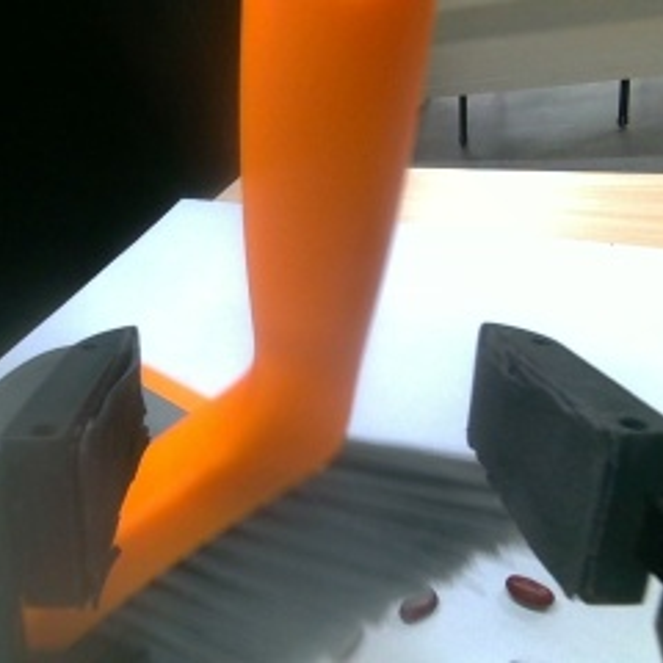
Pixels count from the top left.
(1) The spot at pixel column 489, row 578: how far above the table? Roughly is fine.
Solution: 0 inches
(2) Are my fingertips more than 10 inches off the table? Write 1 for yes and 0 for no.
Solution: 0
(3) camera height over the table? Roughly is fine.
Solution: 9 inches
